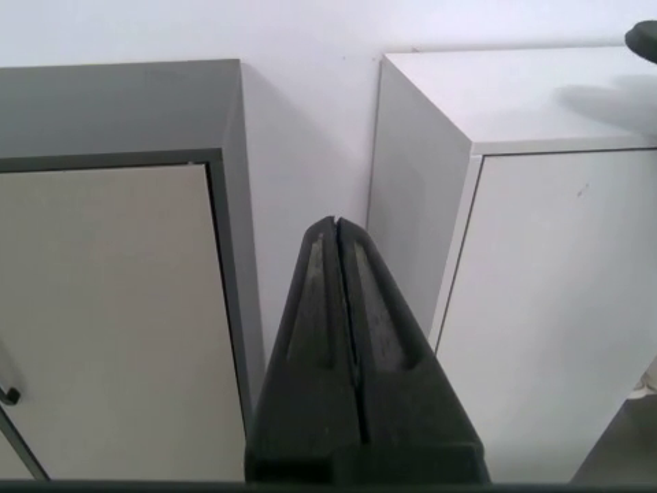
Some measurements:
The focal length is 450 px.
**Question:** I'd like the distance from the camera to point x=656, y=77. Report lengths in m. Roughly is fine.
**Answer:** Its depth is about 0.43 m.

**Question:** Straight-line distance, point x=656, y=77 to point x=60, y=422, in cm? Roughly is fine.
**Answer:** Roughly 66 cm in a straight line.

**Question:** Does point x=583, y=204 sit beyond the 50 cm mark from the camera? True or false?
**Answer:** false

